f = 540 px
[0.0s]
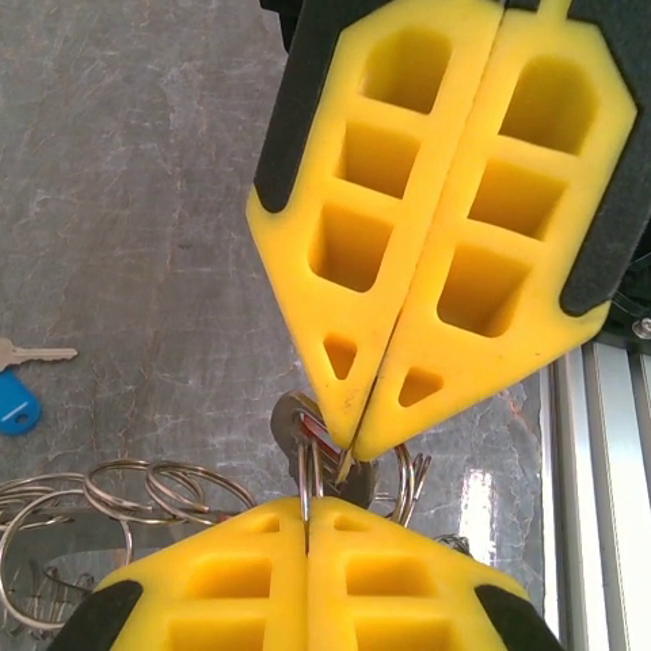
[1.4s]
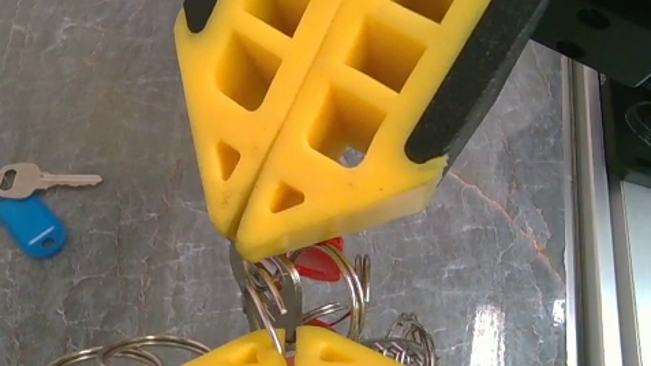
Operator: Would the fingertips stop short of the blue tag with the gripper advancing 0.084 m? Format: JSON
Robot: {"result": true}
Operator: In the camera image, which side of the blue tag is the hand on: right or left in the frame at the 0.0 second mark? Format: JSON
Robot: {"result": "right"}
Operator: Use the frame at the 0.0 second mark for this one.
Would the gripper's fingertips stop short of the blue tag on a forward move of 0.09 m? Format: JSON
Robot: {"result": true}
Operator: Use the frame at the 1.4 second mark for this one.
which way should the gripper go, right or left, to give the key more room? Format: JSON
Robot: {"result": "right"}
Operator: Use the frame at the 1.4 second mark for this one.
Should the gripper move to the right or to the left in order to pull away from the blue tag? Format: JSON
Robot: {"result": "right"}
